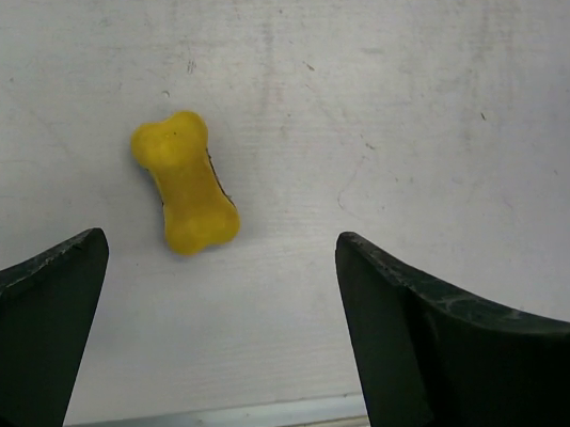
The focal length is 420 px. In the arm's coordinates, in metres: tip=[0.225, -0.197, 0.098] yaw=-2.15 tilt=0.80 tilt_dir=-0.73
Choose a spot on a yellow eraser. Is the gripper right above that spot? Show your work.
Yellow eraser: pixel (170, 146)
Where the gripper would land: (205, 212)
Gap right in the image ≈ -0.017 m
Gap up in the image ≈ 0.034 m
Image right, in the arm's axes = (cos(yaw), sin(yaw)) = (cos(-2.15), sin(-2.15)) = (-0.547, -0.837)
Image up, in the arm's axes = (-sin(yaw), cos(yaw)) = (0.837, -0.547)
Move = gap right × image right + gap up × image up = -0.017 × (-0.547, -0.837) + 0.034 × (0.837, -0.547) = (0.038, -0.004) m
Target = tip + move = (0.225, -0.197) + (0.038, -0.004) = (0.263, -0.201) m
Length of the move = √(0.038² + (-0.004)²) = 0.038 m
Lined up (within 0.02 m)? 0.038 ≥ 0.02, so no
